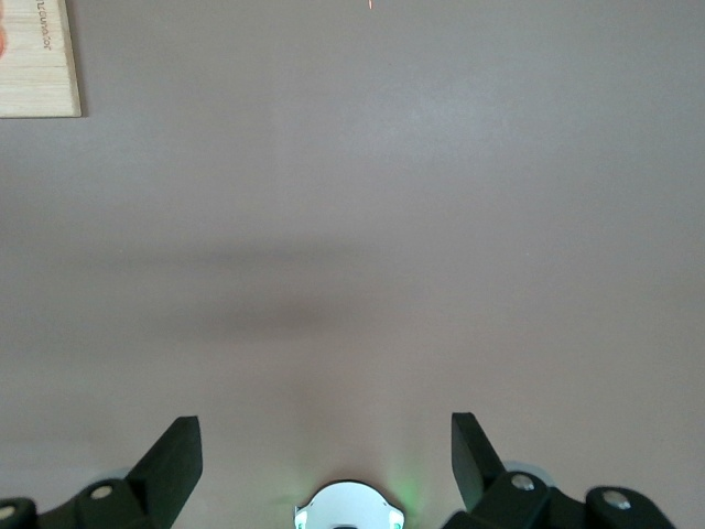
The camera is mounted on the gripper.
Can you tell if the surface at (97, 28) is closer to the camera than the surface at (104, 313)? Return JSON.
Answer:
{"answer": true}
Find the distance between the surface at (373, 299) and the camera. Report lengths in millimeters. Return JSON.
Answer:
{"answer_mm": 651}
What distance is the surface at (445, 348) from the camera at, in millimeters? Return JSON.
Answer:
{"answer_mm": 666}
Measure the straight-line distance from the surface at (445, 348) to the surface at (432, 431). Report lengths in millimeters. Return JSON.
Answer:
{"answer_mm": 147}
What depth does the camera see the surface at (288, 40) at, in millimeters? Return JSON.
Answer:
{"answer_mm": 574}
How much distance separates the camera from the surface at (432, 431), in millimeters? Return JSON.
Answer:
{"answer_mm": 699}
